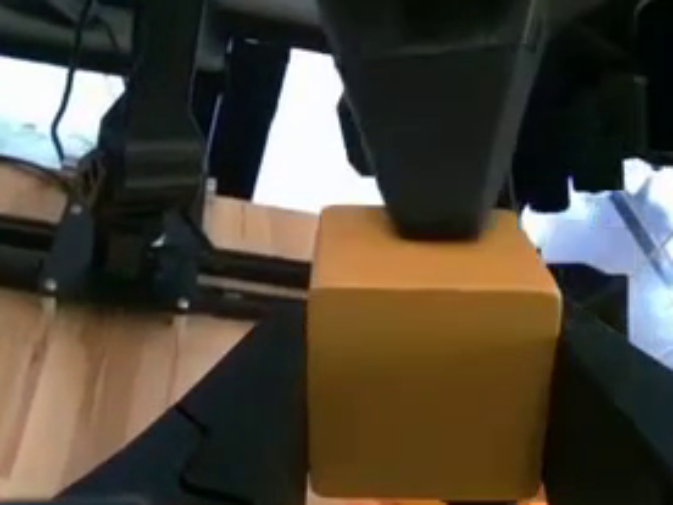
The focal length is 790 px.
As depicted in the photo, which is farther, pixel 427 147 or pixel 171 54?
pixel 171 54

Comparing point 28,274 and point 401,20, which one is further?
point 28,274

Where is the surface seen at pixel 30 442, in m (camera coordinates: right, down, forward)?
(-0.211, 0.131, 0.553)

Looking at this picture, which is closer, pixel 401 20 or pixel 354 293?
pixel 354 293

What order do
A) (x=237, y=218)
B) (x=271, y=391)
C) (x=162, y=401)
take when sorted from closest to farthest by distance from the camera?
(x=271, y=391) → (x=162, y=401) → (x=237, y=218)

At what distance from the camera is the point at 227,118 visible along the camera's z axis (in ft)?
3.39

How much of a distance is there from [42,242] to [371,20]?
634mm

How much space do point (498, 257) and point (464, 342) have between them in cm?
1.6

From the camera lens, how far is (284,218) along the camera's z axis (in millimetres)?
851

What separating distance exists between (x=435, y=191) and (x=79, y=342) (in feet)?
1.87

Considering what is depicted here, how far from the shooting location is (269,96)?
3.384ft

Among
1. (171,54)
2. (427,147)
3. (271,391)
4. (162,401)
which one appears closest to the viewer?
(271,391)

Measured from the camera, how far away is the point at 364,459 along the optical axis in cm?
10.0

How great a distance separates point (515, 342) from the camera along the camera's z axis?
0.10 meters

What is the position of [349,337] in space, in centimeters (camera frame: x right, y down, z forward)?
(0.2, 1.0, 9.5)

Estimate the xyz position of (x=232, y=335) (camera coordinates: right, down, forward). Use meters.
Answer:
(-0.089, 0.071, 0.691)

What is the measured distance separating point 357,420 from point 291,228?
747 millimetres

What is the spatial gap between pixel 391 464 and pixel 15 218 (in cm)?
67.9

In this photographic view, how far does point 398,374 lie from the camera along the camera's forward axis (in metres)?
0.10

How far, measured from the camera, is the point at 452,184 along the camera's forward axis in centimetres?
11.6

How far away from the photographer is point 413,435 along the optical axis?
9.9 cm

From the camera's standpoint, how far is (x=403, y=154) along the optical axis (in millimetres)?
118

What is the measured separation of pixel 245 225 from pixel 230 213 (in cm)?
2.3
